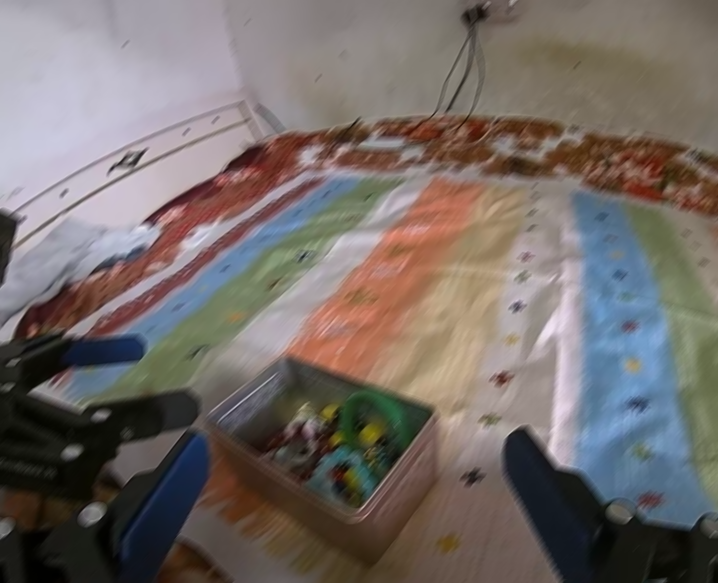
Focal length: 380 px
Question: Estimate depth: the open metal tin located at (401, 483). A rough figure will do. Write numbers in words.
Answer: Nineteen centimetres

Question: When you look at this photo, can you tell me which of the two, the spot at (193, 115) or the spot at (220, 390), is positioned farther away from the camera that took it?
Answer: The spot at (193, 115)

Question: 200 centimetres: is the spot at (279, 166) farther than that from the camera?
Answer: No

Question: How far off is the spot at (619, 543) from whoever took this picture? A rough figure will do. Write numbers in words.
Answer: Five centimetres

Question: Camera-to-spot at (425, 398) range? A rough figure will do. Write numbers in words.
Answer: Thirty-two centimetres

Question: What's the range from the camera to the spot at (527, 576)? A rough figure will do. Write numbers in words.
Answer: Sixteen centimetres

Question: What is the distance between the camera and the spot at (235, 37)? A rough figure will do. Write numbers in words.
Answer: One hundred twenty-three centimetres

